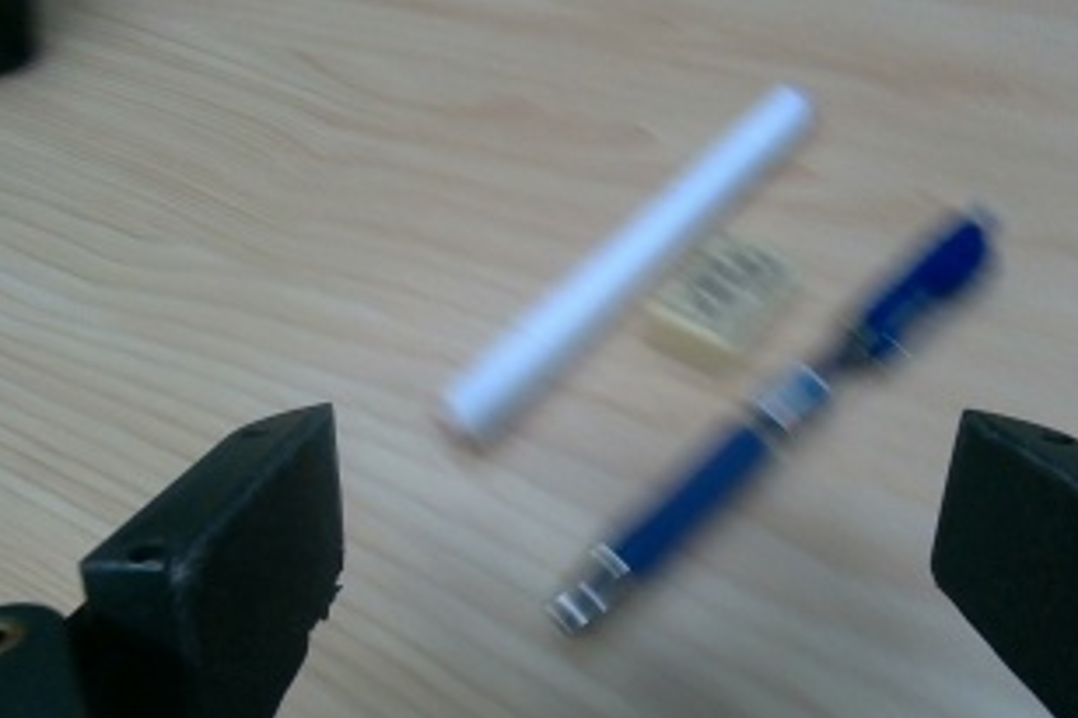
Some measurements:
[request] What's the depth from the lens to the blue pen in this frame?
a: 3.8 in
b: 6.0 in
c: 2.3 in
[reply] b: 6.0 in
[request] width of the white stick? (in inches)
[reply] 0.6 in
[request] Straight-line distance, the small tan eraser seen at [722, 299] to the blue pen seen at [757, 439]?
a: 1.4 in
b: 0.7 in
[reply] a: 1.4 in
